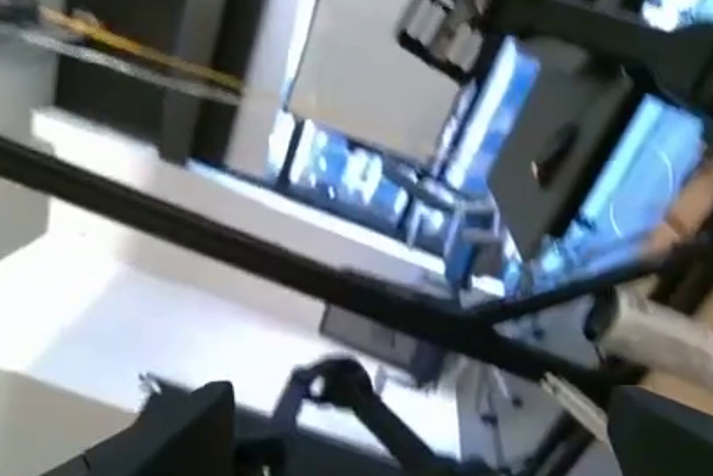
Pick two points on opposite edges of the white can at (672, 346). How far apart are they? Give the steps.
Actual span: about 5.4 cm
Edge pixels: (664, 372), (683, 315)
Span in the image = sqrt((683 - 664)^2 + (372 - 315)^2) = 60 px
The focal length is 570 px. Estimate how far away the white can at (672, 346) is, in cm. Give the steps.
Depth = focal length * actual span / span in the image = 570 * 5.4 / 60 = 51.3 cm
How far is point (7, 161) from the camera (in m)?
0.594
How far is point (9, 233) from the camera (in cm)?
321.8
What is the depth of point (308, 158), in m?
3.691
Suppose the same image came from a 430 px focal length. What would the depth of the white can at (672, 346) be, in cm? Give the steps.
Depth = focal length * actual span / span in the image = 430 * 5.4 / 60 = 38.7 cm
